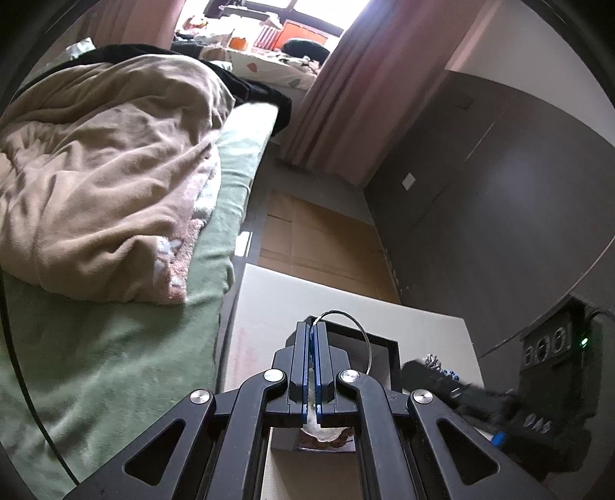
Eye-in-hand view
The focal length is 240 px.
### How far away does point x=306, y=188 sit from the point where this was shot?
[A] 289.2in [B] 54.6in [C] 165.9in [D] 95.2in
[B] 54.6in

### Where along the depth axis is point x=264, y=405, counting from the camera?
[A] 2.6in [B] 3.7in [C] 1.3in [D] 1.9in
[A] 2.6in

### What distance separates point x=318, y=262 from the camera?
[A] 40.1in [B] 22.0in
[A] 40.1in

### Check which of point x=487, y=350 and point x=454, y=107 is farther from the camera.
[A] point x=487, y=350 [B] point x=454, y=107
[B] point x=454, y=107

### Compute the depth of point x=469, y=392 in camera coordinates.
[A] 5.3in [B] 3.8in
[B] 3.8in

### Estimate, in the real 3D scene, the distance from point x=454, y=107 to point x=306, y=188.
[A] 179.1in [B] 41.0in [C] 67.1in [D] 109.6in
[B] 41.0in

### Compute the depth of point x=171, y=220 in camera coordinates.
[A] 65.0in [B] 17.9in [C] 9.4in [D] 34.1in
[C] 9.4in

